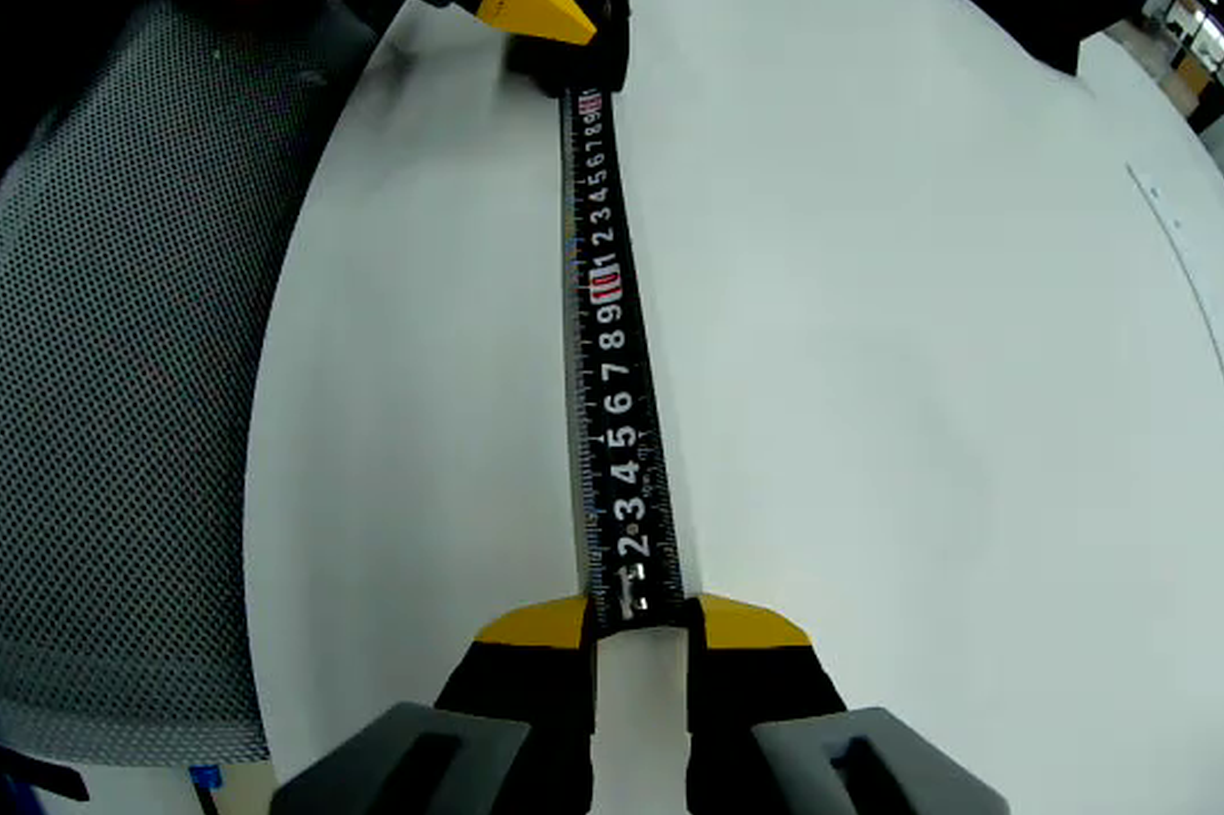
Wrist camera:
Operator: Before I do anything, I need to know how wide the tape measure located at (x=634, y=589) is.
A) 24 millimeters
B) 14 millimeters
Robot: A
